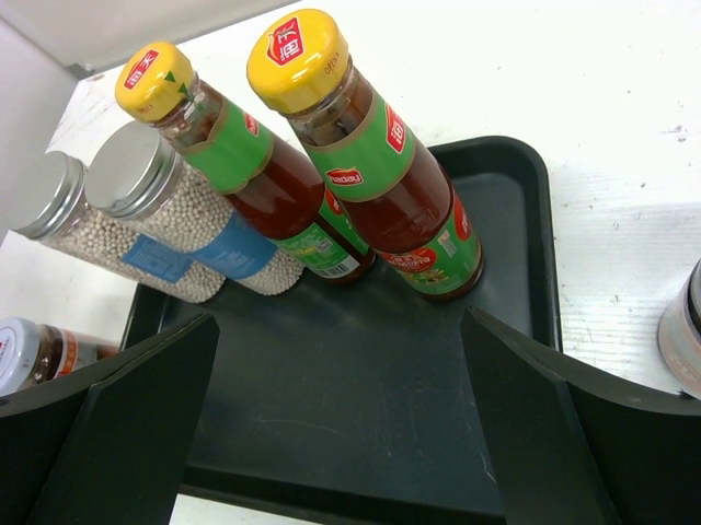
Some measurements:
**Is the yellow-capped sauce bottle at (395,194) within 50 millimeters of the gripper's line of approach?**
yes

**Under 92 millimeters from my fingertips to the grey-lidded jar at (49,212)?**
no

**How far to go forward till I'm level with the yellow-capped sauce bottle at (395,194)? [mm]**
57

